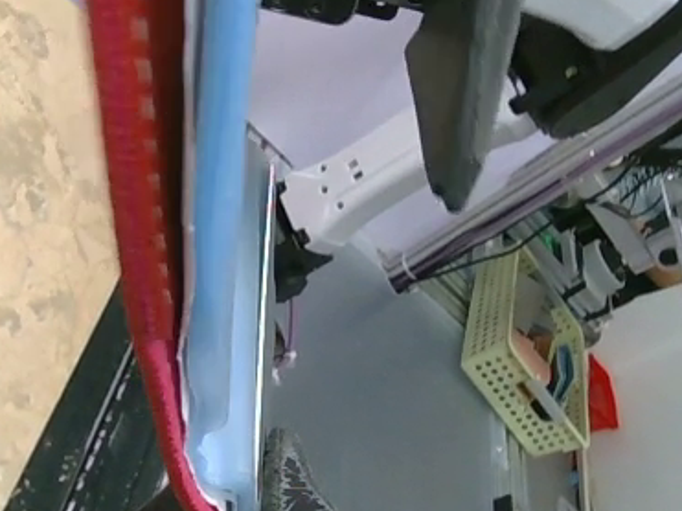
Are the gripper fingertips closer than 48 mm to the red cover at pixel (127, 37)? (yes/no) No
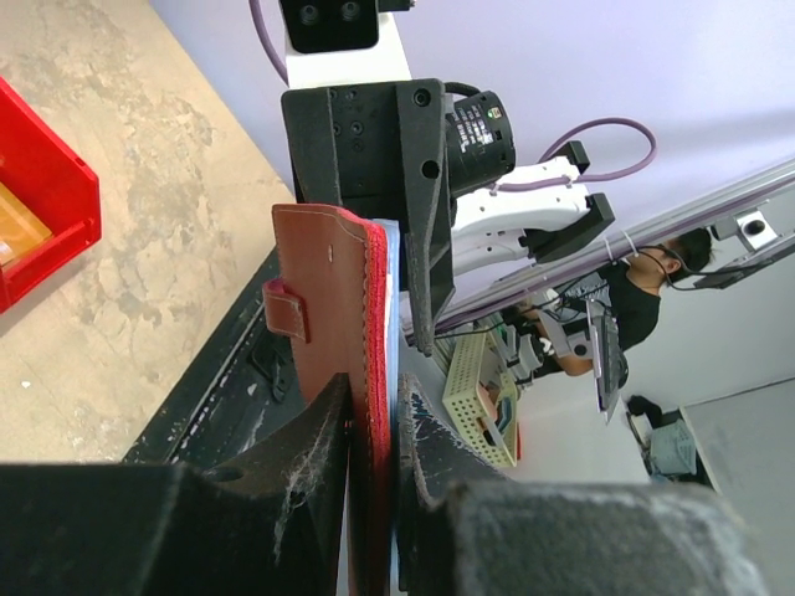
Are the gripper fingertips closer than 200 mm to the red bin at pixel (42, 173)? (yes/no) No
